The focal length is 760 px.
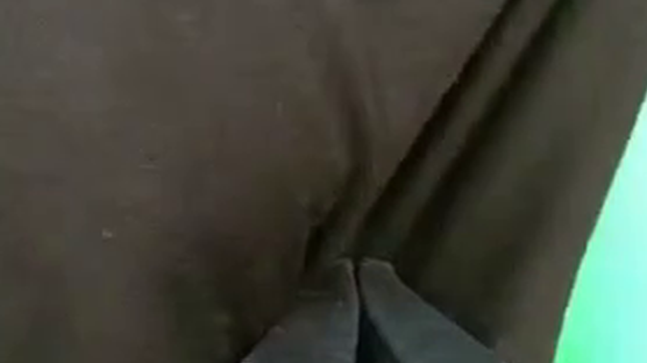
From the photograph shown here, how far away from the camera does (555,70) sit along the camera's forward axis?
12.3 centimetres

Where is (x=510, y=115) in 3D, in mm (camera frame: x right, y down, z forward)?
(29, -10, 121)

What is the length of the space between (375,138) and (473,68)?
2.0 cm

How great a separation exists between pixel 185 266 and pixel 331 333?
0.107 ft

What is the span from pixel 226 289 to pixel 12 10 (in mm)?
52

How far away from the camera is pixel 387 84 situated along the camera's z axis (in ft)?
0.385

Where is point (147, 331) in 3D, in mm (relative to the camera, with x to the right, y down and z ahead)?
(-25, 21, 105)

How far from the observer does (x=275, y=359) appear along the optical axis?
75mm

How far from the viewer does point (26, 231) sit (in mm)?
102

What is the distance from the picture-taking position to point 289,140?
4.41 inches

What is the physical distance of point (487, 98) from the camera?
0.121 m

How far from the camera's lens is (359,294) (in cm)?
9.4

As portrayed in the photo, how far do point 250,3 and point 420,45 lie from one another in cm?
2.7

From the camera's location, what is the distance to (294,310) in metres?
0.088

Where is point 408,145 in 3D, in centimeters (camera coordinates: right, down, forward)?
(1.3, -0.6, 11.8)

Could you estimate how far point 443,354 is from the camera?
0.077 metres
